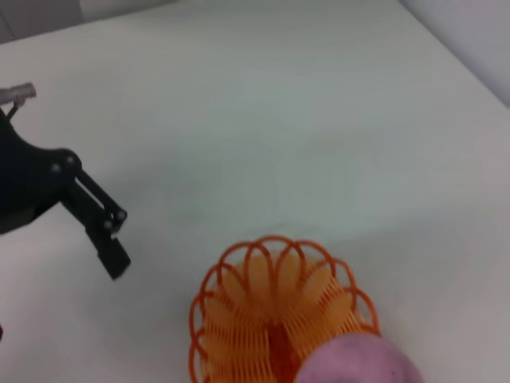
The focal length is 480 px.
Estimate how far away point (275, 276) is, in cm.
37.0
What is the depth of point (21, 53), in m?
0.611
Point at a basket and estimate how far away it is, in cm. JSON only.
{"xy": [269, 307], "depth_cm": 36.3}
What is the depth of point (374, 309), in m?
0.342
